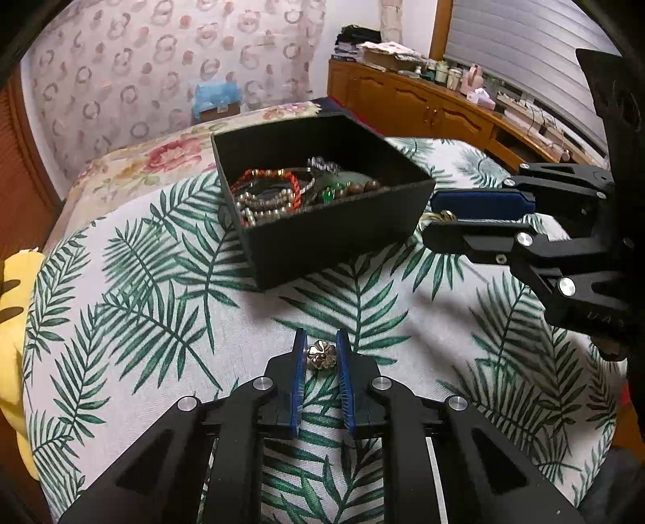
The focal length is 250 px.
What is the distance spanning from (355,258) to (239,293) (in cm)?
8.3

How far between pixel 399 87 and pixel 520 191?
1620mm

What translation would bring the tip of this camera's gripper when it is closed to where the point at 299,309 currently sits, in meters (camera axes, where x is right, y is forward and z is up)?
(-0.013, 0.018, 0.014)

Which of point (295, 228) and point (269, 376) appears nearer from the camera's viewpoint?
point (269, 376)

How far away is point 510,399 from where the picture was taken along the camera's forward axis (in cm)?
11.6

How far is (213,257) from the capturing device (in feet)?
0.55

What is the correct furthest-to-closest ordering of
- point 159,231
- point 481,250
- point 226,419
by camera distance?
point 159,231
point 481,250
point 226,419

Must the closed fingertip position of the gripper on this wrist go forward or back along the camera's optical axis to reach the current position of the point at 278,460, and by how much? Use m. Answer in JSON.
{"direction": "back", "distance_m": 0.033}

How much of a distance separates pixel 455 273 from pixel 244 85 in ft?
6.70

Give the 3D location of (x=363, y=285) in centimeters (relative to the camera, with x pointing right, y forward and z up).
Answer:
(2.7, 16.1, -0.7)

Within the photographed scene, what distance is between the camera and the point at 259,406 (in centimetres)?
7.2

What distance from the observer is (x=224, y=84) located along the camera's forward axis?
1.34 metres

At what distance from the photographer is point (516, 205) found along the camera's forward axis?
3.89 inches

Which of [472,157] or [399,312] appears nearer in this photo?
[399,312]

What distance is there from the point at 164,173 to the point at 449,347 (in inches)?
38.37

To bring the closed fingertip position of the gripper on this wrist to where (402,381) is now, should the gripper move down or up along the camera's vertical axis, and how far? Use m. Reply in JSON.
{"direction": "down", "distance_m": 0.025}

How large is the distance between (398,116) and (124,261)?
1.67 m

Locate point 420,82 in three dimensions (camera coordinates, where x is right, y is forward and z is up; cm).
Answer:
(59.9, 107.6, 116.4)

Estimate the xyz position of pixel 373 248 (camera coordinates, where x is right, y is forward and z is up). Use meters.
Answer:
(0.037, 0.175, 0.019)

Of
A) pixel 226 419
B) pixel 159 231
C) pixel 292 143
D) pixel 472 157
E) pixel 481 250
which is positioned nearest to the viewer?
pixel 226 419

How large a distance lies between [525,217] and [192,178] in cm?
39.7

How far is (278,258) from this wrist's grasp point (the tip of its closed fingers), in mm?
50

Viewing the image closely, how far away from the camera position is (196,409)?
0.205 feet

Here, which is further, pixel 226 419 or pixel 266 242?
pixel 266 242

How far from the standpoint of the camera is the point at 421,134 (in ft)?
4.06

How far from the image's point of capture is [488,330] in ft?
0.48

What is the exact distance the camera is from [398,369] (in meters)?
0.13
